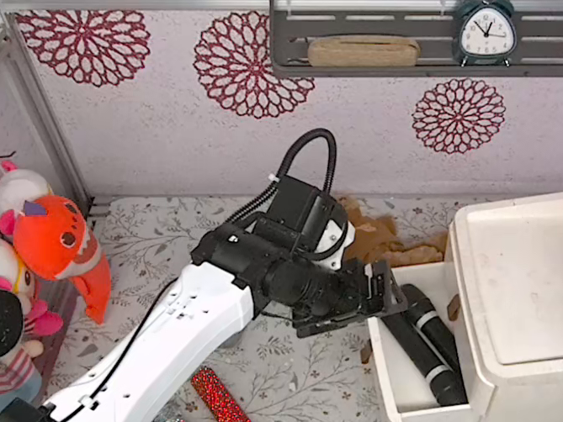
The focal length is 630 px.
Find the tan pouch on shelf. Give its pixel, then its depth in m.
(321, 51), 0.904 m
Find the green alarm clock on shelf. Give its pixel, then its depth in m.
(485, 28), 0.918 m
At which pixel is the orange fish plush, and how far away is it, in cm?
(54, 234), 90.1 cm
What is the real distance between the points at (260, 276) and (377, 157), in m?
0.708
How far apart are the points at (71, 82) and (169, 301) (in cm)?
71.9
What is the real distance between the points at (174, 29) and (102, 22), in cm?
11.2
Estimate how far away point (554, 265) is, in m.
0.820
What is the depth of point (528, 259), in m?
0.828
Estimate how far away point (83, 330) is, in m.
1.042
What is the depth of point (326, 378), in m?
0.988
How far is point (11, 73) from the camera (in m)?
1.019
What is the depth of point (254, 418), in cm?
95.1
